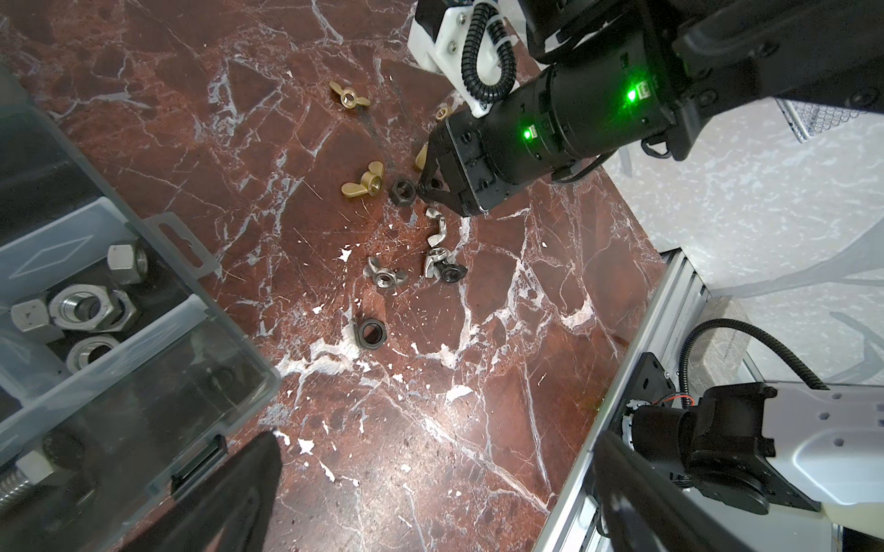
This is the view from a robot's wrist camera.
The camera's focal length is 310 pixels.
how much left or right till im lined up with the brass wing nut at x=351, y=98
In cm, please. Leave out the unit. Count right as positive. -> -8.2
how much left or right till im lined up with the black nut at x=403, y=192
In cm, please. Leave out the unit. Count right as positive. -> -3.3
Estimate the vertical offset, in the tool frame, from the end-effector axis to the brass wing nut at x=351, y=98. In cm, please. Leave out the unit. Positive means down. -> -9.6
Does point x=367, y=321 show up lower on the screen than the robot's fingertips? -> no
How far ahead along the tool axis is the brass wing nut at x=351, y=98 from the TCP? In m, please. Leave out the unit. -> 0.280
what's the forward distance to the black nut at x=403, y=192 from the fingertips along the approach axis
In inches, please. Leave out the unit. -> 9.8
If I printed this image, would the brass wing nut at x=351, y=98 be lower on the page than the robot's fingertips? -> no
